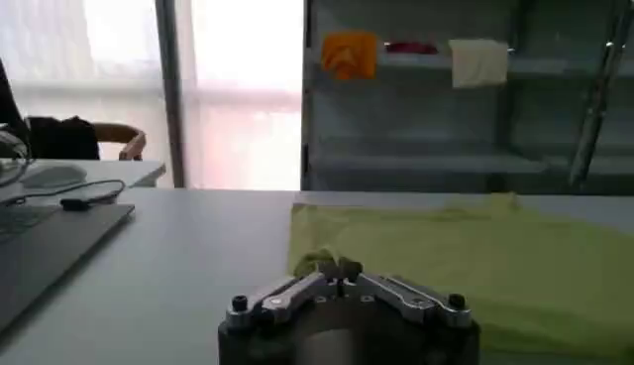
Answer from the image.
distance camera the shirt at pixel [466, 263] 41.2 cm
At what distance from the camera does the point at [531, 178] appear? 136.4 cm
What's the depth of the point at [310, 59] in this frame? 113.6 cm
What's the depth to the point at [458, 219]? 54.0 cm
Figure out whether the point at [101, 65] or the point at [194, 265] is nearer the camera. The point at [194, 265]
I need to know: is the point at [432, 158] nearer the camera than the point at [307, 124] is? Reply YES or NO. YES
The shirt at pixel [466, 263] and the point at [101, 65]: distance? 193.7 cm
